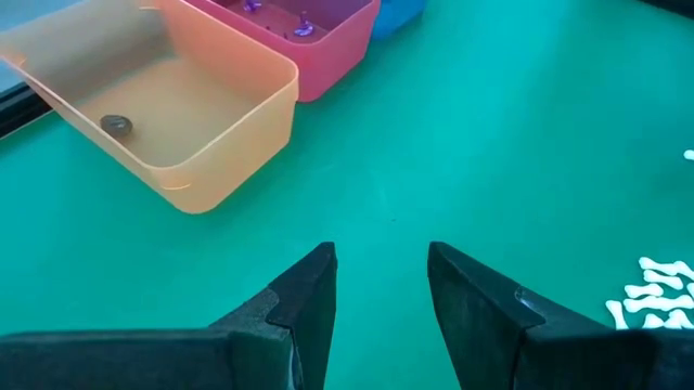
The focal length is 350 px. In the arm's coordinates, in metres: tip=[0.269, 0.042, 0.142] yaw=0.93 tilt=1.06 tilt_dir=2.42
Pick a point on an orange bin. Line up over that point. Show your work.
Orange bin: pixel (194, 120)
Spot straight below the gripper: (335, 373)
Error right in the image ≈ -0.134 m
Error up in the image ≈ 0.196 m
Image right, in the arm's axes = (cos(yaw), sin(yaw)) = (cos(0.93), sin(0.93)) = (0.598, 0.802)
Image up, in the arm's axes = (-sin(yaw), cos(yaw)) = (-0.802, 0.598)
Move = error right × image right + error up × image up = -0.134 × (0.598, 0.802) + 0.196 × (-0.802, 0.598) = (-0.237, 0.010) m
New position = tip + move = (0.269, 0.042) + (-0.237, 0.010) = (0.032, 0.052) m
Distance to move = √((-0.237)² + 0.010²) = 0.237 m
Already lined up (within 0.02 m)? 0.237 ≥ 0.02, so no
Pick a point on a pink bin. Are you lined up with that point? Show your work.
Pink bin: pixel (325, 43)
Spot straight below the gripper: (335, 373)
Error right in the image ≈ -0.025 m
Error up in the image ≈ 0.234 m
Image right, in the arm's axes = (cos(yaw), sin(yaw)) = (cos(0.93), sin(0.93)) = (0.598, 0.802)
Image up, in the arm's axes = (-sin(yaw), cos(yaw)) = (-0.802, 0.598)
Move = error right × image right + error up × image up = -0.025 × (0.598, 0.802) + 0.234 × (-0.802, 0.598) = (-0.203, 0.120) m
New position = tip + move = (0.269, 0.042) + (-0.203, 0.120) = (0.066, 0.162) m
Distance to move = √((-0.203)² + 0.120²) = 0.236 m
Lined up (within 0.02 m)? 0.236 ≥ 0.02, so no
